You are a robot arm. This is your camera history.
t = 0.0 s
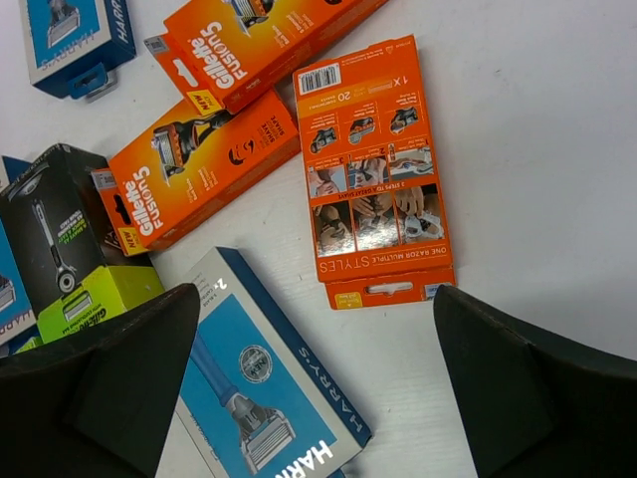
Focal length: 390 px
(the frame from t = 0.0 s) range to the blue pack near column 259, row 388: 11.9 inches.
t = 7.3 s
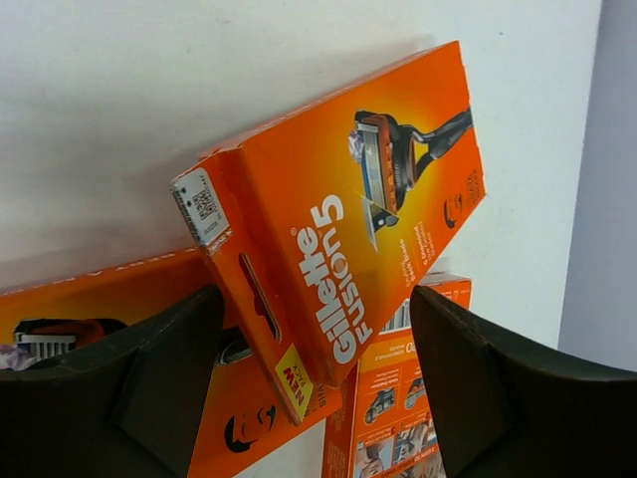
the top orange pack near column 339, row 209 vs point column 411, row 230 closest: The top orange pack near column 339, row 209.
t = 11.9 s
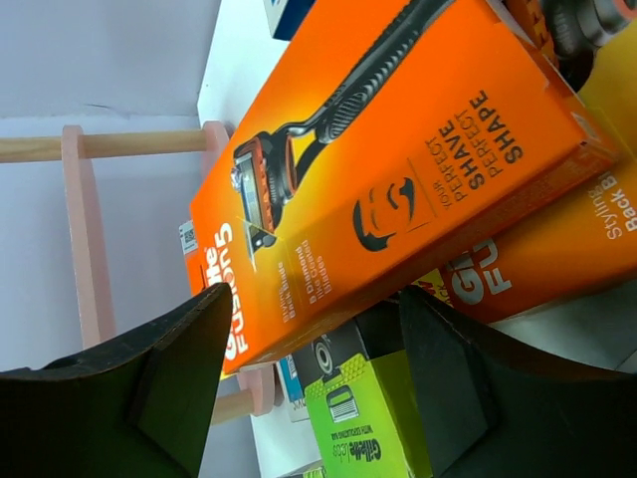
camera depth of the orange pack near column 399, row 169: 4.3 inches.
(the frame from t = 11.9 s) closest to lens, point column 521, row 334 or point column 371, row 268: Point column 371, row 268.
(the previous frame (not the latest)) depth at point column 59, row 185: 5.5 inches.
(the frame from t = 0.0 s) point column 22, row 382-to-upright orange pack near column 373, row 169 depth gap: 9.4 inches.
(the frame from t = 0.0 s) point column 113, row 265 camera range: 13.6 inches.
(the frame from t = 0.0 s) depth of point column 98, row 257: 13.6 inches.
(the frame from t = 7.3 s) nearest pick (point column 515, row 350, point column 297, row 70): Point column 515, row 350.
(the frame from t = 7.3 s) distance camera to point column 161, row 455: 3.7 inches.
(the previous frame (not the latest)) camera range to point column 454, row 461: 3.9 inches.
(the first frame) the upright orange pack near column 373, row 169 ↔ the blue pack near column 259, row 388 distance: 7.5 inches.
